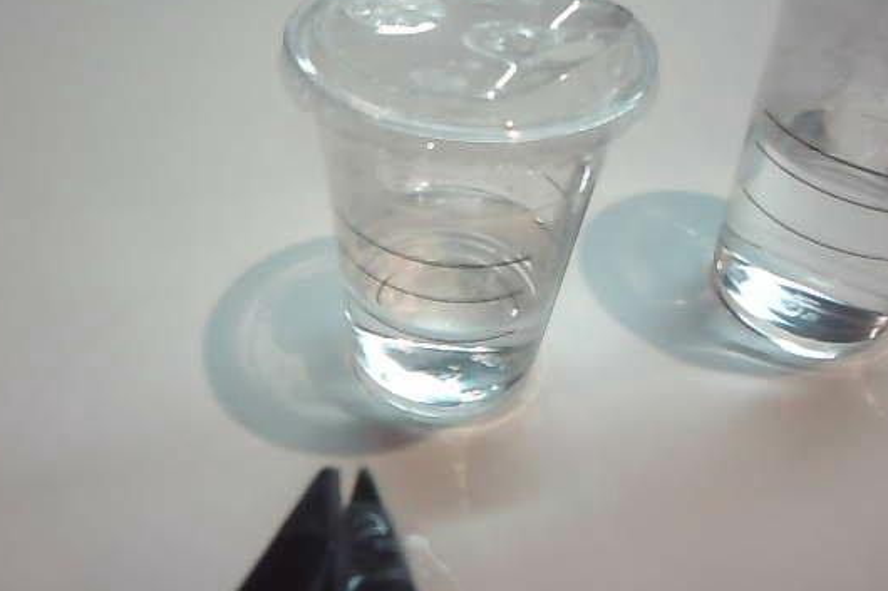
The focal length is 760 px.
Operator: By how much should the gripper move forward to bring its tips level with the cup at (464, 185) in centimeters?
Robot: 9.2
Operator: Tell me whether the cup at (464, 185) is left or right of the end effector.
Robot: right
